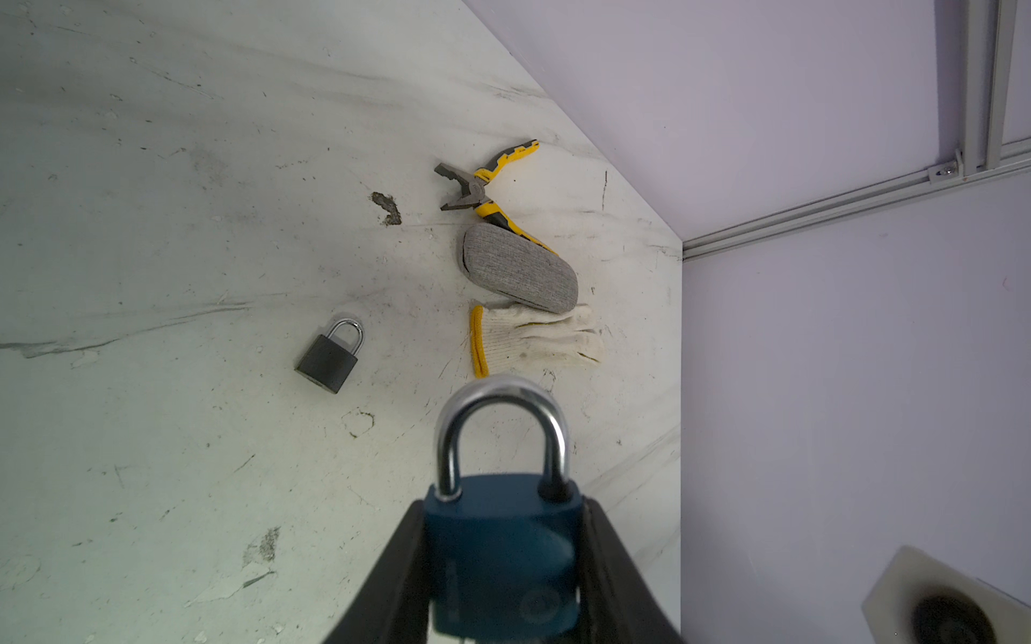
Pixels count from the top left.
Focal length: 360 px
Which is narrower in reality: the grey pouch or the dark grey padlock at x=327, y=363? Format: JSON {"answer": "dark grey padlock"}
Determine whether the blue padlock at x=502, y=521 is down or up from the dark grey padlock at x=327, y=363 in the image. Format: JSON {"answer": "down"}
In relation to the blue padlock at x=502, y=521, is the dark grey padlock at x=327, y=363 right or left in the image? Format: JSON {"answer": "left"}
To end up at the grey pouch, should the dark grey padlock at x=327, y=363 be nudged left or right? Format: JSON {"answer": "right"}
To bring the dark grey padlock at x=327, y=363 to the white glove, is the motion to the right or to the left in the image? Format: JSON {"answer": "right"}
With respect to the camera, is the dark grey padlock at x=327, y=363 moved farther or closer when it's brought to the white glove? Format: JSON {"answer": "farther"}
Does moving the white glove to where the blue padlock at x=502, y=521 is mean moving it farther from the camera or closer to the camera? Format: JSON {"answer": "closer"}
